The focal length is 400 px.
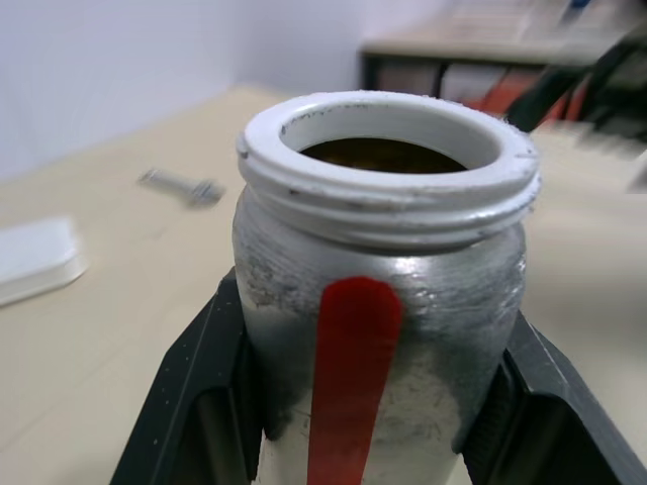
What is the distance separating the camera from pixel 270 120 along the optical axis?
6.1cm

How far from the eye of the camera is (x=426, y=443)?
0.063m

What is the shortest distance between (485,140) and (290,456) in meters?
0.062

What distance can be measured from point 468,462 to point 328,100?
67mm

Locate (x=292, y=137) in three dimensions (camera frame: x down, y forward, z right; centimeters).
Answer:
(-1.7, 6.3, -0.5)

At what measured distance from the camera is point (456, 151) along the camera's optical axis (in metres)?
0.065

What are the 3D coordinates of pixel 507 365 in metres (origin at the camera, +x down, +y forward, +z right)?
(0.019, 0.062, 0.029)

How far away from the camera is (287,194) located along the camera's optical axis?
5.2cm

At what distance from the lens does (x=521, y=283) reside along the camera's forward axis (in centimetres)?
5.9

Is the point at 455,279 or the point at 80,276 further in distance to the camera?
the point at 80,276

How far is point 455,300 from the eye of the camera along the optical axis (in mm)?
53

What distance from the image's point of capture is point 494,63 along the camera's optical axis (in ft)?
3.036

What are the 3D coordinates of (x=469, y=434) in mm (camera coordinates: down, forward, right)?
(33, 69, 25)

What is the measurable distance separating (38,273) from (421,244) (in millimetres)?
361

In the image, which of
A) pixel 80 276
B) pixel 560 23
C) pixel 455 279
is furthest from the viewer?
pixel 560 23

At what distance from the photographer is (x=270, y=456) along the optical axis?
0.243 feet

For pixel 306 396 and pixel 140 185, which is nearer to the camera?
pixel 306 396

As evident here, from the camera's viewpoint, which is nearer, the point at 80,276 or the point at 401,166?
the point at 401,166

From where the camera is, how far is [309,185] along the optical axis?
2.01 inches

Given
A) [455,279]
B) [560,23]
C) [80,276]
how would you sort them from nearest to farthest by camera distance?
1. [455,279]
2. [80,276]
3. [560,23]

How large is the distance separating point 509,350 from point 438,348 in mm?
17
